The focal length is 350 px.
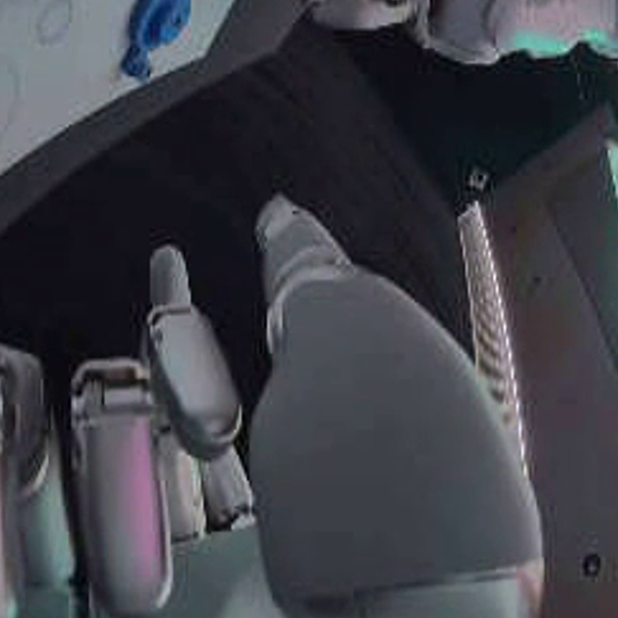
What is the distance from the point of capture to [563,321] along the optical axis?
4.799 feet

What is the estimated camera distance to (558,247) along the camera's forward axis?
1697 mm

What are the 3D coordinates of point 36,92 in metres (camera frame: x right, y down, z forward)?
(-0.163, -0.111, 0.153)

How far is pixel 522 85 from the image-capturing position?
2.038 meters

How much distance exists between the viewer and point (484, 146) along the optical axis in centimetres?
227.6

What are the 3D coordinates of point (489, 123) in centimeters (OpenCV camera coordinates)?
(132.9, -107.0, 220.3)

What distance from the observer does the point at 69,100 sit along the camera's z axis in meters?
0.191

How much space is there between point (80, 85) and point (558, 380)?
1.785 meters

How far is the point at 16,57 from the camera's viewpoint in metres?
0.119

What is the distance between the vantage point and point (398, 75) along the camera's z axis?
2.175 meters

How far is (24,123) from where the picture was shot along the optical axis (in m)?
0.158

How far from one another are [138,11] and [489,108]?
2626 millimetres

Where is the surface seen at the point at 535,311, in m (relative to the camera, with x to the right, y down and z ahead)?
(1.215, 0.001, 1.638)

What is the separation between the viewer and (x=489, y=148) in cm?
227.7

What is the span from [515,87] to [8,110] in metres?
2.798
